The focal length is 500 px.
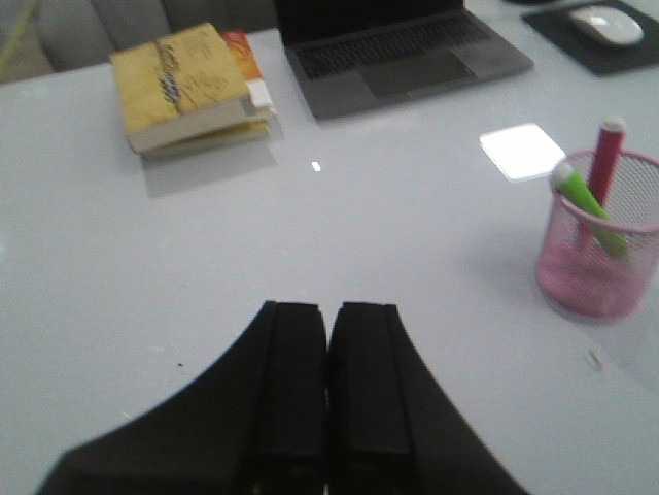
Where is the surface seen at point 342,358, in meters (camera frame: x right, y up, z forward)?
(0.002, -0.025, 0.095)

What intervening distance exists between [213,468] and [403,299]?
1.218 ft

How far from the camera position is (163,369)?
398mm

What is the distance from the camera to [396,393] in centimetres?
8.4

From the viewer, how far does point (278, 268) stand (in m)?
0.464

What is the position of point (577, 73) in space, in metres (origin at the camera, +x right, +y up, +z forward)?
(0.316, 0.193, 0.653)

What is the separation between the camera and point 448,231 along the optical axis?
1.565 feet

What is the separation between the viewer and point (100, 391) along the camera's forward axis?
0.390 meters

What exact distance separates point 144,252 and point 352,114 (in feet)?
0.996

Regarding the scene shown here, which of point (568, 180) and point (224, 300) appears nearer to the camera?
point (568, 180)

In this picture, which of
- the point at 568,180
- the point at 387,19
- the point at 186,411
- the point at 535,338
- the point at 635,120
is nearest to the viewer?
the point at 186,411

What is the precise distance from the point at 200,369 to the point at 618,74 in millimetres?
606

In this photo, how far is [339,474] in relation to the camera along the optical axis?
0.245ft

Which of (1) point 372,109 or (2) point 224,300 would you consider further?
(1) point 372,109

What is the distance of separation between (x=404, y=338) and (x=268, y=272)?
0.366 m

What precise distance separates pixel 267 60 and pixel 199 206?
328 millimetres

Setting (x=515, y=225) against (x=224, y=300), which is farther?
(x=515, y=225)

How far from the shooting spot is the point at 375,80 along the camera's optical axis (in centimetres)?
67.7

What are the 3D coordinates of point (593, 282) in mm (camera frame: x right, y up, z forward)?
(190, -41, 367)

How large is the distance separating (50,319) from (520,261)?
414 millimetres

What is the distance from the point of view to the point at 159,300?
451 mm

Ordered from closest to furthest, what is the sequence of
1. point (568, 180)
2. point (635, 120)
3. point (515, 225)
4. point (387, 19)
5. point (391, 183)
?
point (568, 180) → point (515, 225) → point (391, 183) → point (635, 120) → point (387, 19)

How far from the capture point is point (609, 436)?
1.074 ft
